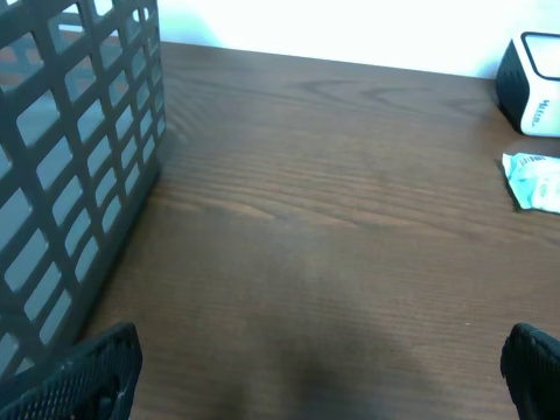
The alignment correction needed for the large grey plastic basket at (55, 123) in the end effector's frame is 4.6 inches to the left and 1.3 inches up.
The approach depth from the fingertips to the large grey plastic basket is about 3.8 inches.
